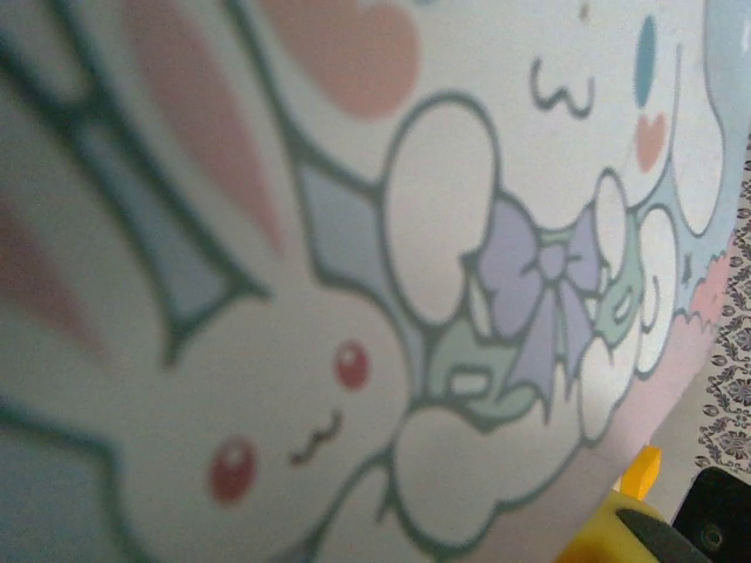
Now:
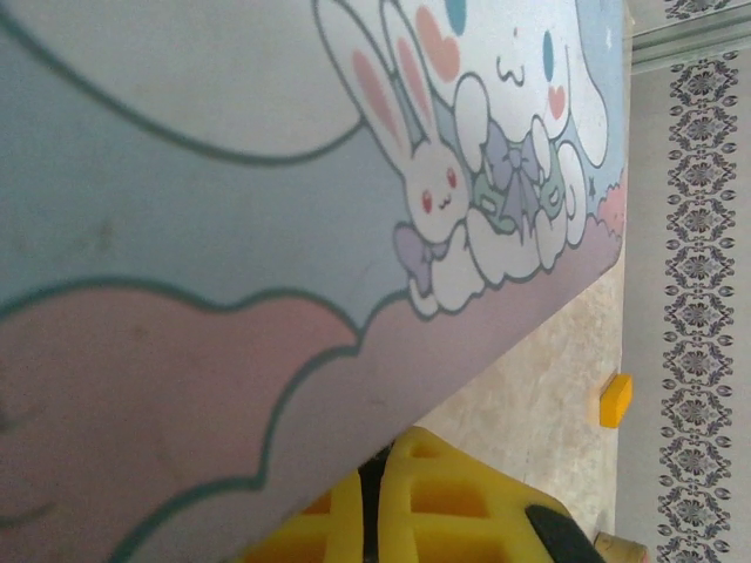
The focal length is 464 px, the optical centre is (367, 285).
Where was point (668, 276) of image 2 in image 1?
[717, 344]
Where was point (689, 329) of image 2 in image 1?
[733, 406]
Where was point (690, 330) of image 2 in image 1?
[735, 407]
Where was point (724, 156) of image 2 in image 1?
out of view
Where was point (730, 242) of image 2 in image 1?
out of view
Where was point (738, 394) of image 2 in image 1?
out of view
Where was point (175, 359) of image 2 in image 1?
out of view
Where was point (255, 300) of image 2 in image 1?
out of view
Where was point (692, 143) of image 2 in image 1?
out of view
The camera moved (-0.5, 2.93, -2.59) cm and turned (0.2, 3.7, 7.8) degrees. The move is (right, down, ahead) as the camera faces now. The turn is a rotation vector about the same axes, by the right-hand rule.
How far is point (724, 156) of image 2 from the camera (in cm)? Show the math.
Match in image 1: out of view, so can't triangulate
Depth by eye ~ 56.8 cm
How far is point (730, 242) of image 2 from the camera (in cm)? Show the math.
Match in image 1: out of view, so can't triangulate
Depth by eye ~ 55.5 cm
